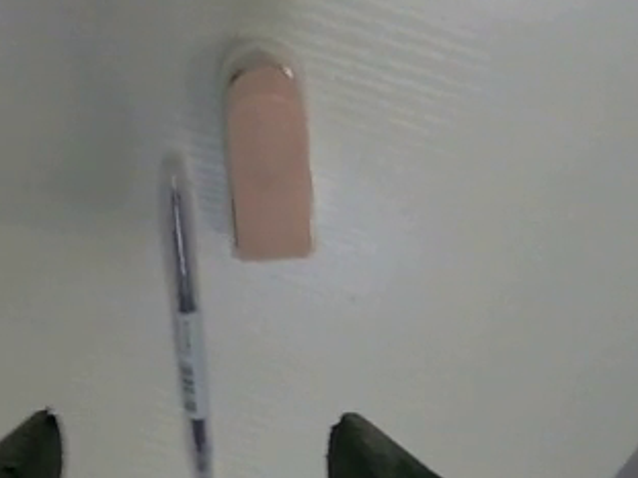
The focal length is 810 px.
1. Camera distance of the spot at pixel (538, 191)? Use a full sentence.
The camera depth at the spot at pixel (538, 191) is 11.1 in.
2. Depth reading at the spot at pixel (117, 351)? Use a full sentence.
The range from the camera to the spot at pixel (117, 351) is 11.6 in.
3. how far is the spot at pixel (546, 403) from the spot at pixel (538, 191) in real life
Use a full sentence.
The vector from the spot at pixel (538, 191) to the spot at pixel (546, 403) has a length of 3.6 in.
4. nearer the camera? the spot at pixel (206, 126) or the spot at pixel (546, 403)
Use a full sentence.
In the comparison between the spot at pixel (206, 126) and the spot at pixel (546, 403), the closer to the camera is the spot at pixel (206, 126).
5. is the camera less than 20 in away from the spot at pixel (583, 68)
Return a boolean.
true
